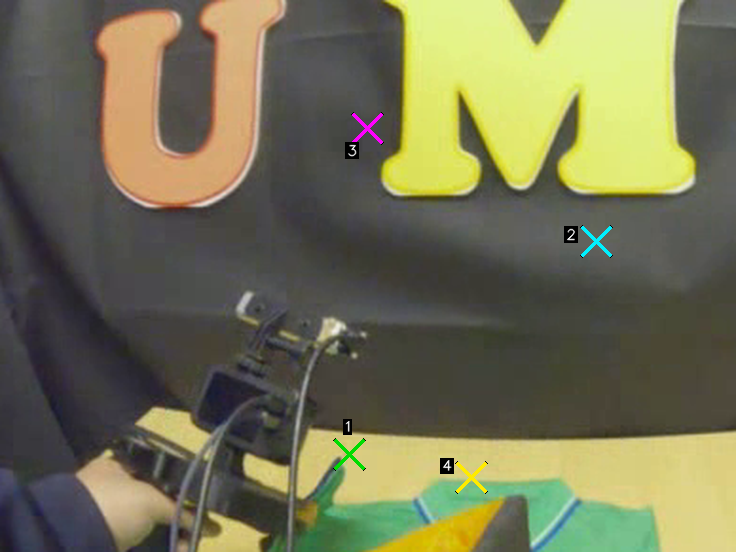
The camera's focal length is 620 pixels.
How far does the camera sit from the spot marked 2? Approx. 25.2 inches.
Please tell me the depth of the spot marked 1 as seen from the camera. Approx. 30.4 inches.
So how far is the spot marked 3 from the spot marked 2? Approx. 12.2 inches.
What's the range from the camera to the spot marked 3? Approx. 27.9 inches.
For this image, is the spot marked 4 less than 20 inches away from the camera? No.
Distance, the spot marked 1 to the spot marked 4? Approx. 6.6 inches.
